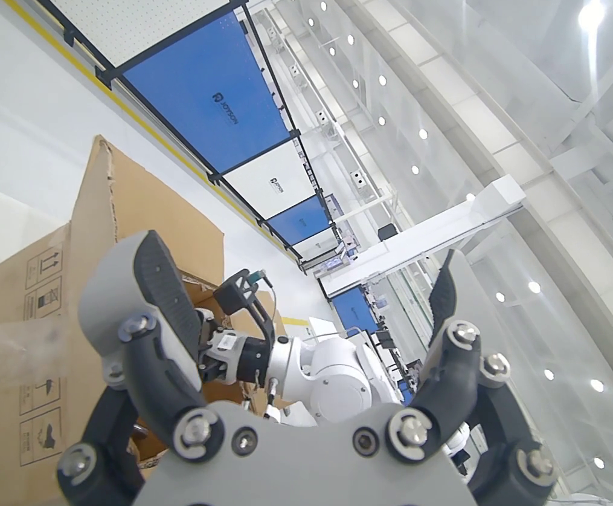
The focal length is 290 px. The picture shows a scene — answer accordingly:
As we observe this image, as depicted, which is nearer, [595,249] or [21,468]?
[21,468]

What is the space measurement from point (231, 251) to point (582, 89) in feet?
26.14

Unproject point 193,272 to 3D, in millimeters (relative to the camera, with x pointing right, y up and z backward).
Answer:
(-184, -33, -471)

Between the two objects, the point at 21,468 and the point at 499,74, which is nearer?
the point at 21,468

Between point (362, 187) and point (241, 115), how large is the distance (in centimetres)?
692.3

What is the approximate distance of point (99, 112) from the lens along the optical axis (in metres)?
1.72

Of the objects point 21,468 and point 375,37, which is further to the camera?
point 375,37

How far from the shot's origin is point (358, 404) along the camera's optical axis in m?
0.34

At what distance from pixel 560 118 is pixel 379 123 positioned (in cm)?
504.6

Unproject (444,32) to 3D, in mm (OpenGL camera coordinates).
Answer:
(3808, 6105, -7411)

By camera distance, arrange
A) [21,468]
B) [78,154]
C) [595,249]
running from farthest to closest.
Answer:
[595,249], [78,154], [21,468]

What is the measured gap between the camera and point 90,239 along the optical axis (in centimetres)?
22.2

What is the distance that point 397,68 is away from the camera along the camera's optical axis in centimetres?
817.7

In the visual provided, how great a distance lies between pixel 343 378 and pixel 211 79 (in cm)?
257.1

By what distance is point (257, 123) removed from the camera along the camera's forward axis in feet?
9.20

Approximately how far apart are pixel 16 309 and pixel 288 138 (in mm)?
3175

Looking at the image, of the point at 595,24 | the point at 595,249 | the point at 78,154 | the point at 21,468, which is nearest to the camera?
the point at 21,468

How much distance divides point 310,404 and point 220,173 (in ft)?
10.60

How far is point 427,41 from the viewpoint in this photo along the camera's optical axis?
24.799ft

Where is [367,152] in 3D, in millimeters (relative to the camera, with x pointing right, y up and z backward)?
(2074, 3418, -9600)

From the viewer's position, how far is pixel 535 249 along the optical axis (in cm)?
707.5

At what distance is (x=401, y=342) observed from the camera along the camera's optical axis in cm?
919.4

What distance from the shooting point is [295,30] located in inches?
397.02
